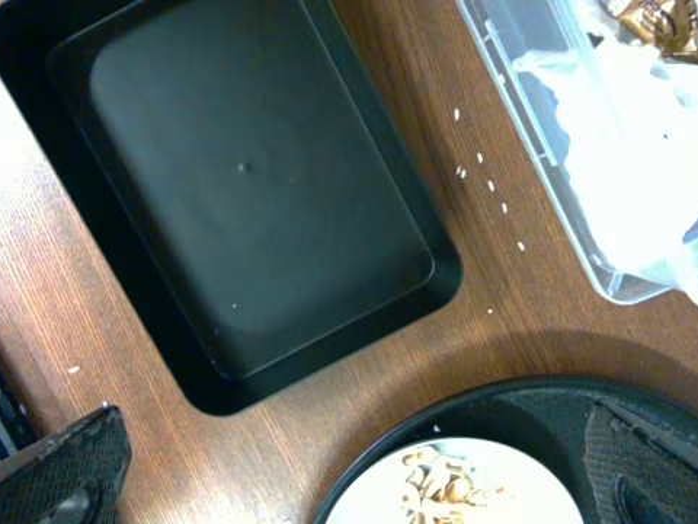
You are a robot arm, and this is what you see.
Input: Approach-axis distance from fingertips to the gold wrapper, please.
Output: Looks like 0.254 metres.
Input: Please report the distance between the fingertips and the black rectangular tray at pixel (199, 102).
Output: My estimate: 0.275 metres.
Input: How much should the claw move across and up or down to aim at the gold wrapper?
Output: Slide 0.201 metres right and 0.071 metres up.
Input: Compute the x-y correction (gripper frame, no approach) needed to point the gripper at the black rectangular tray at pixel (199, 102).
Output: Shift 0.105 metres left and 0.032 metres up.
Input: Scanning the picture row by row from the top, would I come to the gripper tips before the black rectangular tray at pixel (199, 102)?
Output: No.
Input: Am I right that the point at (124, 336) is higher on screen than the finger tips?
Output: Yes.
